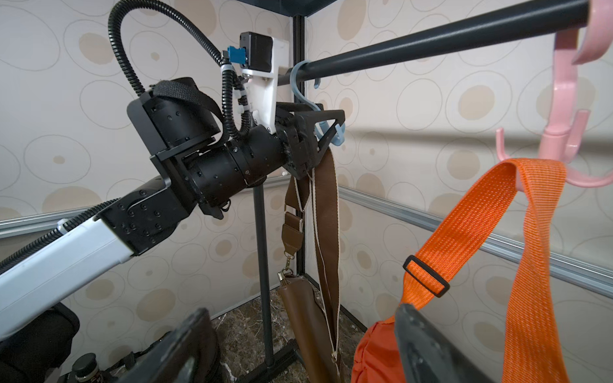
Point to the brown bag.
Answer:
(303, 320)

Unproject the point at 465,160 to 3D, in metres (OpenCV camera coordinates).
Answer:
(0.323, -0.058, 0.453)

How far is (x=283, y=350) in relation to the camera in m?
0.618

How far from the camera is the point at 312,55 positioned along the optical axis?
2.466 ft

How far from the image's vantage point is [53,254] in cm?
21.1

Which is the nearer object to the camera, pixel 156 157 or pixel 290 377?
pixel 290 377

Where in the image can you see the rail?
[433,37]

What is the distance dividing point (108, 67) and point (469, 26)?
0.690 meters

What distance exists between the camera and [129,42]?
514 mm

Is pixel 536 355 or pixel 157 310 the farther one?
pixel 157 310

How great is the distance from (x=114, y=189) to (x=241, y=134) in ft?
1.733

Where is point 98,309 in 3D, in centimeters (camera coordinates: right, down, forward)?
(-57.5, 30.5, 59.8)

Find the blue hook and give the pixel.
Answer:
(294, 77)

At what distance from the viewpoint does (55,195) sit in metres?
0.497

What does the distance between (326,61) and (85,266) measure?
322 mm

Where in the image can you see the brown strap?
(327, 207)

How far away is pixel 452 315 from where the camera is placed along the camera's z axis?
53.3 cm

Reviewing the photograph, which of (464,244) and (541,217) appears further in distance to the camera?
(464,244)

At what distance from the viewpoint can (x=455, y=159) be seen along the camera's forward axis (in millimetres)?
466

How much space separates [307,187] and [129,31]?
1.882 ft

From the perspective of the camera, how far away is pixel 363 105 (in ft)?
2.037
